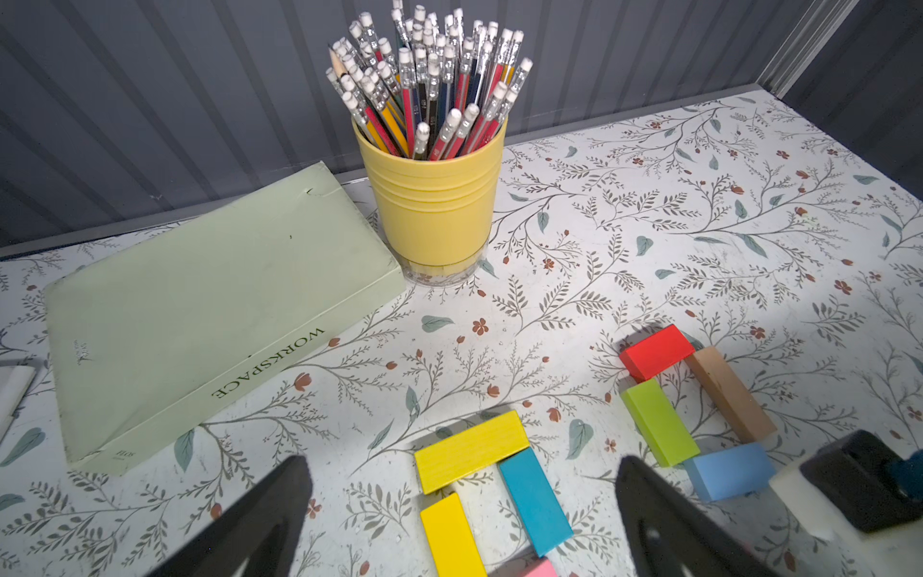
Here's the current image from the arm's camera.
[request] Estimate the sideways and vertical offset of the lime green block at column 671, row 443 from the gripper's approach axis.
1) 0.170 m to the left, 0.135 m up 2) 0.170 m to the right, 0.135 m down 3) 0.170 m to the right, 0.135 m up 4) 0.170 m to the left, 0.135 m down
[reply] 2)
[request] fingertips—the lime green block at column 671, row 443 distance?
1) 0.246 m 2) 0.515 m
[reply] 1)
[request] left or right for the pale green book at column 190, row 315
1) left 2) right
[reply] 1)
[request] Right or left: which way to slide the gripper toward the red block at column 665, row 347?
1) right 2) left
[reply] 1)
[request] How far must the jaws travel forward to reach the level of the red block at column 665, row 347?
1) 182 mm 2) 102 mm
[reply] 1)
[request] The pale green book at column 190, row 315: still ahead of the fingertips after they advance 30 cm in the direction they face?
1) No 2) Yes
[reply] 1)
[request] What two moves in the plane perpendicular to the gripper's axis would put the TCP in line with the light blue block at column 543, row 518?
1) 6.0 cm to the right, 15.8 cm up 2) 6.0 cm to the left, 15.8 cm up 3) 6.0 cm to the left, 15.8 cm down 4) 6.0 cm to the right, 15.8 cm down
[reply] 4)
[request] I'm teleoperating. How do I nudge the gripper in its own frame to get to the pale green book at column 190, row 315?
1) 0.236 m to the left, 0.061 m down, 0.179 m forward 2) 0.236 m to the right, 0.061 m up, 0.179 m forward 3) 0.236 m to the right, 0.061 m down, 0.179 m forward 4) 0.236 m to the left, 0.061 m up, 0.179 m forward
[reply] 1)
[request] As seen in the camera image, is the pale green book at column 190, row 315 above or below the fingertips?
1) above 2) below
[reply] 1)
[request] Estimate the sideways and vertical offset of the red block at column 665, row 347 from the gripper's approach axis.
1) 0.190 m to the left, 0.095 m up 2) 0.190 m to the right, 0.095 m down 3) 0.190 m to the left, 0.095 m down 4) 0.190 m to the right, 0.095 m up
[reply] 2)
